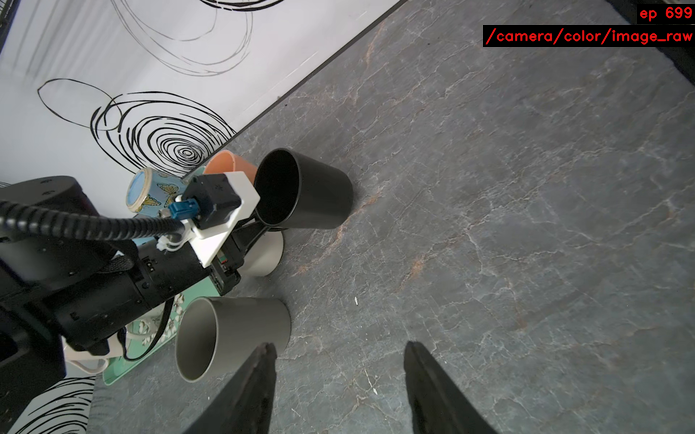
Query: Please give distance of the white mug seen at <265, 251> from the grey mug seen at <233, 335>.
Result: 4.5 inches
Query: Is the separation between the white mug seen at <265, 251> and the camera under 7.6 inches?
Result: no
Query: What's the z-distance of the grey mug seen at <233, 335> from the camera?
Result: 10.3 inches
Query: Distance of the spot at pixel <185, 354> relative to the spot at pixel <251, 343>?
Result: 3.0 inches
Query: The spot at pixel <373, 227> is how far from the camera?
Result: 12.3 inches
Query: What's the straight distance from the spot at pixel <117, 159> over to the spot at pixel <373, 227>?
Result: 26.9 inches
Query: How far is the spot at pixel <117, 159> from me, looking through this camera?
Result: 24.0 inches
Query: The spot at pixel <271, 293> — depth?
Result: 14.8 inches
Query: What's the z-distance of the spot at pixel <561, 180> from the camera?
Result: 8.8 inches
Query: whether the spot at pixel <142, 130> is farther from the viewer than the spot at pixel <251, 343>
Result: yes
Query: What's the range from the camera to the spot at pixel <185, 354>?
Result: 11.0 inches
